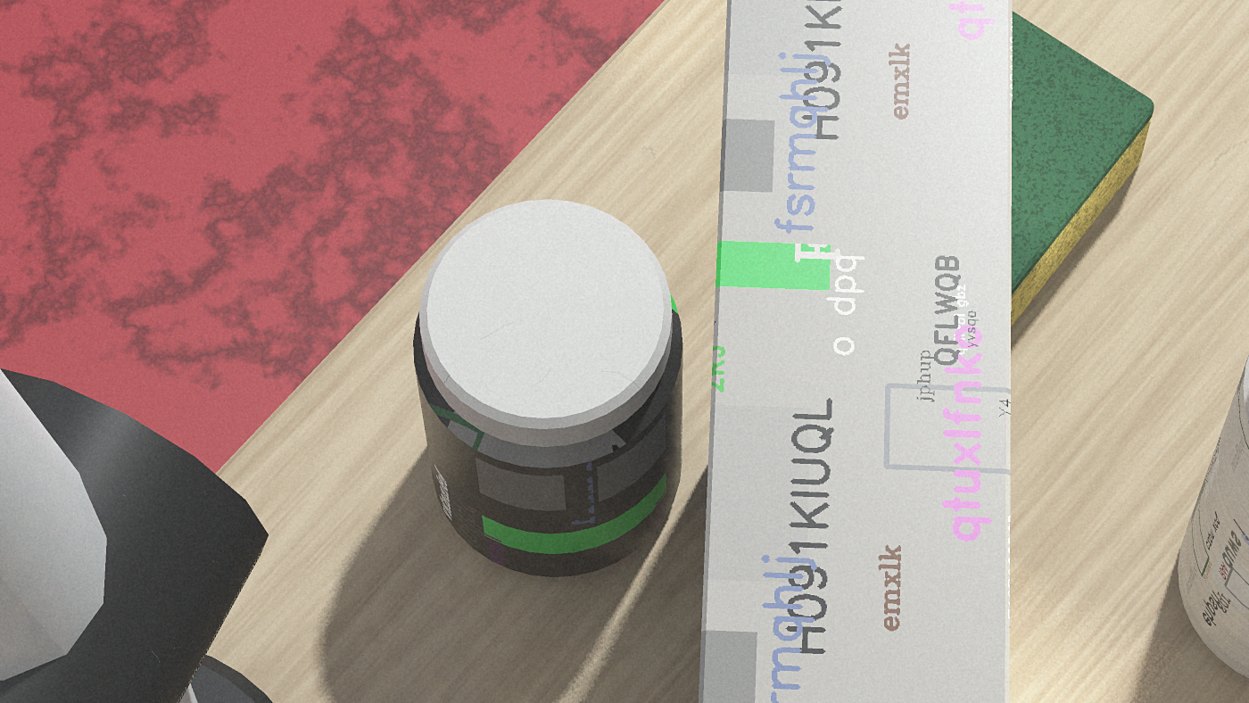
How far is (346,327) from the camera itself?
164.8 cm

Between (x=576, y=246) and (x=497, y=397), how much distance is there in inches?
1.73

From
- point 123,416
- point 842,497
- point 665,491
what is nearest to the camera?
point 842,497

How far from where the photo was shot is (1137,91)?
97.4 centimetres

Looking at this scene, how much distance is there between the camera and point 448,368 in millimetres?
868

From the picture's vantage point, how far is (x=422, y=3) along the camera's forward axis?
1716 mm

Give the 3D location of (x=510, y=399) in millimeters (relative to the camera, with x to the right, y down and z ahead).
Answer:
(-27, 11, 865)

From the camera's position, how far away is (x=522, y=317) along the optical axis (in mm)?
874

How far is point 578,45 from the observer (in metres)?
1.71

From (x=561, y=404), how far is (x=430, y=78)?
2.791 feet

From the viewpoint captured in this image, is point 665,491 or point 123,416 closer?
point 123,416

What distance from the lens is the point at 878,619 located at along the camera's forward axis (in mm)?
613

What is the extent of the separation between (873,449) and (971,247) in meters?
0.04

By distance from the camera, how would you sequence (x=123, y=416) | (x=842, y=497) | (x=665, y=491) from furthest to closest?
(x=665, y=491), (x=123, y=416), (x=842, y=497)

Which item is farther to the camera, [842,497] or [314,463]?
[314,463]

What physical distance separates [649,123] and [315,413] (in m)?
0.12

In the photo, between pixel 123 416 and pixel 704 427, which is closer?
pixel 123 416

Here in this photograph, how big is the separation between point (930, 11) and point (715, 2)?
0.37 metres

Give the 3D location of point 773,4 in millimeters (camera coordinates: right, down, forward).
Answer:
(27, -63, 662)

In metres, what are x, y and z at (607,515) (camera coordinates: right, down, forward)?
(-0.004, 0.041, 0.917)

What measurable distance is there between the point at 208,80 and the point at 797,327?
1.10 m

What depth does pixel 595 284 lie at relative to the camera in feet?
2.88

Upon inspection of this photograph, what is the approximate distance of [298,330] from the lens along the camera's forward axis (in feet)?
5.41
